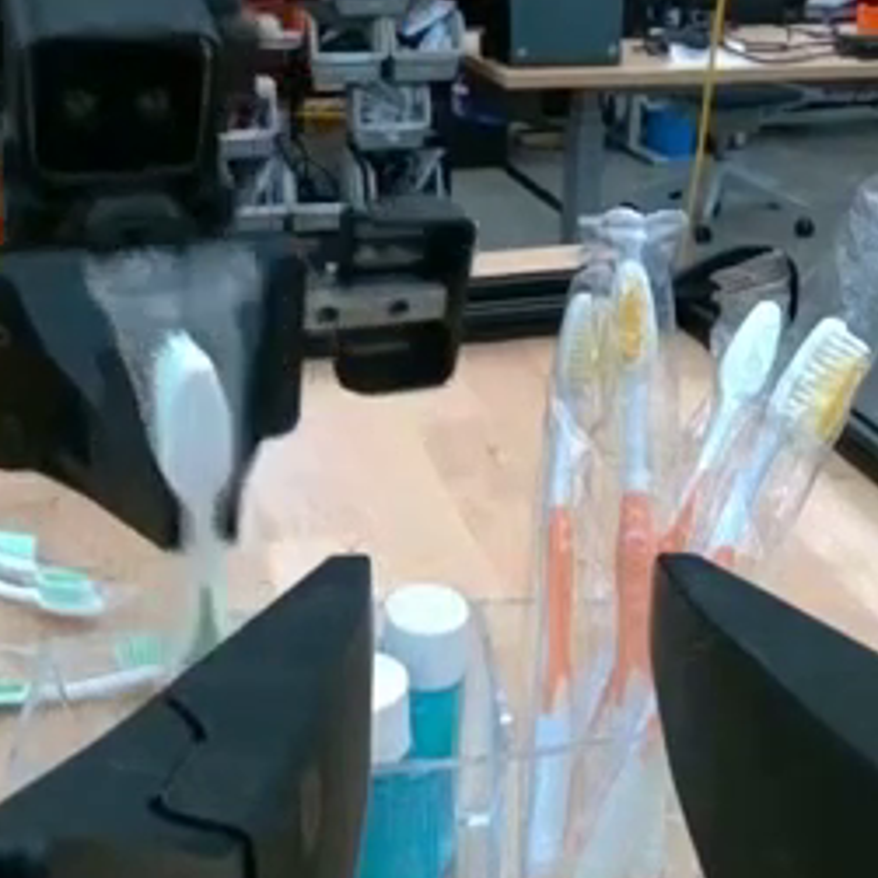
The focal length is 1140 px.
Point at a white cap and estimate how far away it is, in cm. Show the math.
Pixel: (432, 613)
Opposite edges: (426, 585), (426, 690)
Size in the image = 690 - 585 = 105 px
Real size ≈ 2.9 cm
Distance = focal length * real size / size in the image = 1140 * 2.9 / 105 = 31.5 cm
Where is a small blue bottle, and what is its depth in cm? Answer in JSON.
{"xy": [400, 858], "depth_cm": 29.3}
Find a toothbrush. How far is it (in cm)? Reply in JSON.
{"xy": [190, 393], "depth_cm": 21.2}
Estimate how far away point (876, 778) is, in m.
0.065
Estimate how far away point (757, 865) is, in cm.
8.2
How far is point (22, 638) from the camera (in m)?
0.449
